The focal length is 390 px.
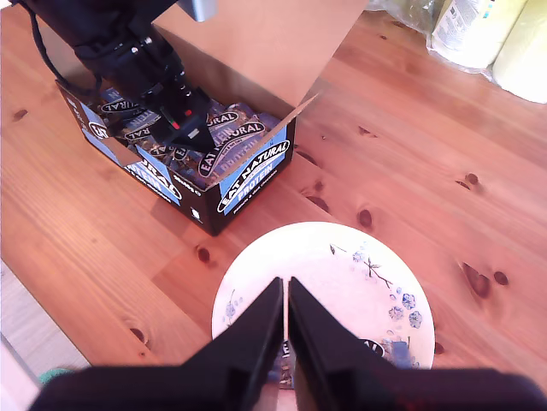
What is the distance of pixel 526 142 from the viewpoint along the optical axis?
1.688 feet

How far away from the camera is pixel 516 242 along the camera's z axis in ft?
1.409

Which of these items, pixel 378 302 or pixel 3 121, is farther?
pixel 3 121

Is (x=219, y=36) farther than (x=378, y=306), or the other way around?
(x=219, y=36)

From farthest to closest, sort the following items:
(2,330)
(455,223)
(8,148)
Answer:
(8,148), (455,223), (2,330)

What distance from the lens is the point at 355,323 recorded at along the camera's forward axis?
1.204 feet

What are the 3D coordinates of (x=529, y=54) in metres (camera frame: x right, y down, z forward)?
(0.335, -0.205, 0.517)

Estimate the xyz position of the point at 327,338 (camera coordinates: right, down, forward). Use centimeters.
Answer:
(1.1, 3.0, 8.9)

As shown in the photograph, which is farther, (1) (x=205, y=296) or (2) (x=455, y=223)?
(2) (x=455, y=223)

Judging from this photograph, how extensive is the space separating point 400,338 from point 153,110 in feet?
0.984

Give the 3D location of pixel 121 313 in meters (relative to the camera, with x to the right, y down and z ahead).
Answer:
(-0.152, 0.102, 0.375)

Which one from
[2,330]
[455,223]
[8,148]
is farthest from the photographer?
[8,148]

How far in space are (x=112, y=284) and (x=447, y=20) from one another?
22.25 inches

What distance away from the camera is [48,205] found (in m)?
0.439

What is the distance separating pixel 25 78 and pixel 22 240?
0.276 metres

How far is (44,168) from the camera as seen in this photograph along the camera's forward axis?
46.8 cm

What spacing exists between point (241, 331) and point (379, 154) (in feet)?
1.436

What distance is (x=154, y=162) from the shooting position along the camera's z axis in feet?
1.231

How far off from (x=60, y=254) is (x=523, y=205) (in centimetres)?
52.2

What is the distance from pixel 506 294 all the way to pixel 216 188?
31.0 cm

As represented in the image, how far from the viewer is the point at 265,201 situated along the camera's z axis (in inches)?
17.76

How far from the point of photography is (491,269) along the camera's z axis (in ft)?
1.350

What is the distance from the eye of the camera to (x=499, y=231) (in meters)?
0.437
